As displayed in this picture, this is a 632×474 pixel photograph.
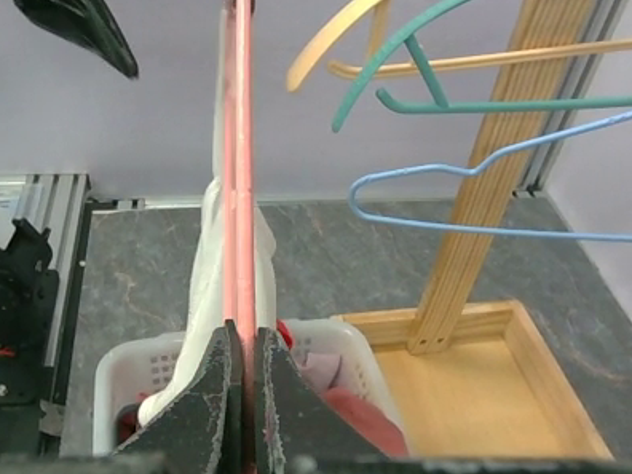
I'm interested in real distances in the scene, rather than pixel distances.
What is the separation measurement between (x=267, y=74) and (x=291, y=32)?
0.068m

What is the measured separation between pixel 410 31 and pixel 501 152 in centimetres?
19.3

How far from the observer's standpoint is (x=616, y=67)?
89.2 cm

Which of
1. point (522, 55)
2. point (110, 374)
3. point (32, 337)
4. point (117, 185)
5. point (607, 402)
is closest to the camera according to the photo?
point (522, 55)

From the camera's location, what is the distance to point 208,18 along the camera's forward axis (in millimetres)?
812

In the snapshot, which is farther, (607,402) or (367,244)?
(367,244)

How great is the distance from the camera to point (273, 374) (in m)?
0.111

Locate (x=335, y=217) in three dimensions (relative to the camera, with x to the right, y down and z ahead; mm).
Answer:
(28, -27, 930)

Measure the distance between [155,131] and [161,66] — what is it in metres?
0.106

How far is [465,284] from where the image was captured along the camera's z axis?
0.676m

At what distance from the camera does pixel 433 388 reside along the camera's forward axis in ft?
2.344

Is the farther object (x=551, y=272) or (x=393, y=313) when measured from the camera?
(x=551, y=272)

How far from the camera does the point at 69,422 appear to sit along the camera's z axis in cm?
63.6

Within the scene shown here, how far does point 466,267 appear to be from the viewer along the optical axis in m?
0.655

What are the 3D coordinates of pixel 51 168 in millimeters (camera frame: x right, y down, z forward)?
(-405, -105, 926)

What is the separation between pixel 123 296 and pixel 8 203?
0.847 feet

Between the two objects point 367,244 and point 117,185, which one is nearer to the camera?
point 367,244

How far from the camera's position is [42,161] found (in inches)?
36.01

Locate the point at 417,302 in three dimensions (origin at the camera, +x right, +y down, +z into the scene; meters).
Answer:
(0.130, 0.086, 0.822)

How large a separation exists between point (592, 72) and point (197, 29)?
566 mm

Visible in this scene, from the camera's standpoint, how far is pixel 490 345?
0.771 metres

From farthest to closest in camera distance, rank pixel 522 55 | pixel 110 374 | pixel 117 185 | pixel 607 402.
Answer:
pixel 117 185, pixel 607 402, pixel 110 374, pixel 522 55

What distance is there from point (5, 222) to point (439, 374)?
1.653ft
